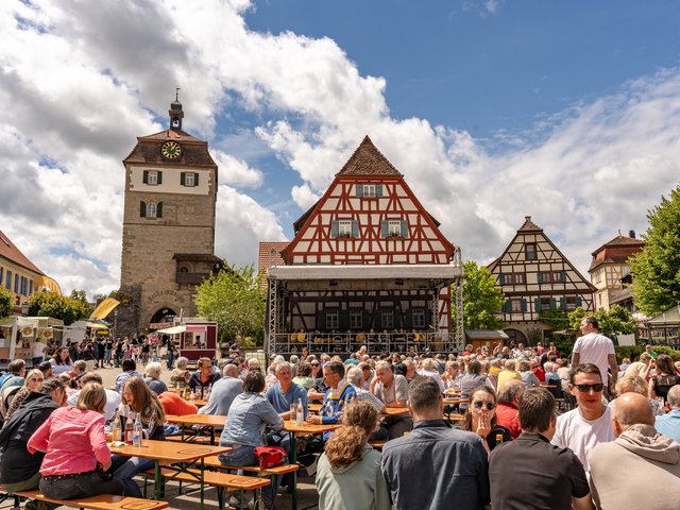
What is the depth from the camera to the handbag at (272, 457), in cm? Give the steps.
Edge pixels: (255, 457), (287, 457)
Physical size parallel to the image plane ≈ 31.3 cm
Size in pixels = 287 − 255 = 32 px
Focal length ≈ 580 px
Depth = focal length × physical size / size in pixels = 580 × 31.3 / 32 = 567.3 cm
